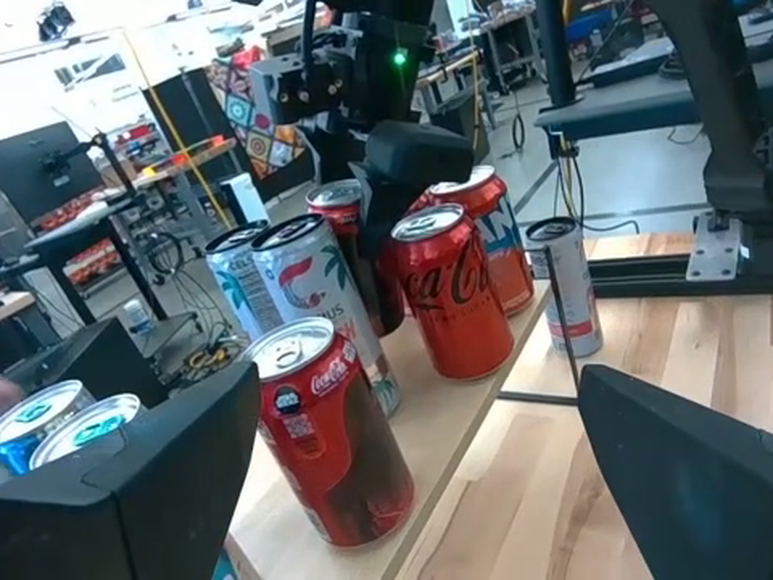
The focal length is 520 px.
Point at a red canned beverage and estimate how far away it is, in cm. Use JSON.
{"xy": [324, 427], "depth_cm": 25.6}
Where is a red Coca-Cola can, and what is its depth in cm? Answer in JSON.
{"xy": [438, 248], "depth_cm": 35.0}
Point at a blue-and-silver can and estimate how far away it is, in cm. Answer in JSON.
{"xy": [16, 435], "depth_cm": 26.6}
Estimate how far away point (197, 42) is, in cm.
522.8
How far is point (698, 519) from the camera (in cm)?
7.3
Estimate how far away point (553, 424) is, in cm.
52.7
